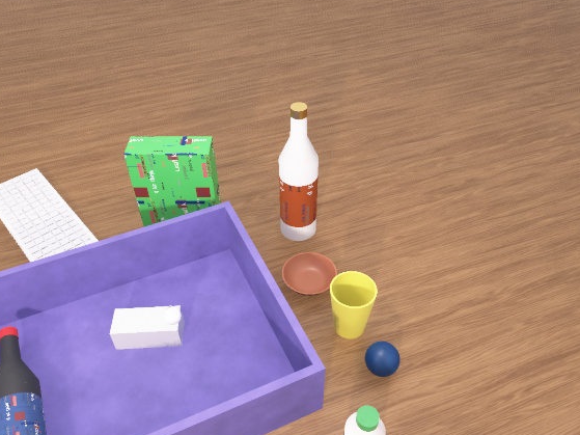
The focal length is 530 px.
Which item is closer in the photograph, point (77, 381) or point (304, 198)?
point (77, 381)

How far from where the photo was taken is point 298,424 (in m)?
0.833

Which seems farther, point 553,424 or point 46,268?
point 46,268

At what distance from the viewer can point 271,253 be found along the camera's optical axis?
3.586 feet

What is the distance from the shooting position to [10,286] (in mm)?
919

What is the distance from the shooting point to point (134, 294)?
40.01 inches

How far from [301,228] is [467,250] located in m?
0.342

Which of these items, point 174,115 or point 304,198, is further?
point 174,115

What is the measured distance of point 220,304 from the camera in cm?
99.7

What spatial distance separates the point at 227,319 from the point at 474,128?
0.854m

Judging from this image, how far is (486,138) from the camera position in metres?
1.377

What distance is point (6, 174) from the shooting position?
1.287 meters

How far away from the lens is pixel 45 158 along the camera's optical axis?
133.4cm

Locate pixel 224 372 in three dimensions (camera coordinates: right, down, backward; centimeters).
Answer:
(-11.0, 26.0, -89.5)

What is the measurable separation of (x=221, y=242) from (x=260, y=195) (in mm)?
192

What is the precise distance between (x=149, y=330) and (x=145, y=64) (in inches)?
41.54

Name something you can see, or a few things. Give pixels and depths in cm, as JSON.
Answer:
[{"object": "box", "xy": [144, 328], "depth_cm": 90.1}, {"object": "keyboard", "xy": [37, 216], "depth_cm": 115.5}]

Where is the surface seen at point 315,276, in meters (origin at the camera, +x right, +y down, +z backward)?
(0.051, 0.116, -1.043)
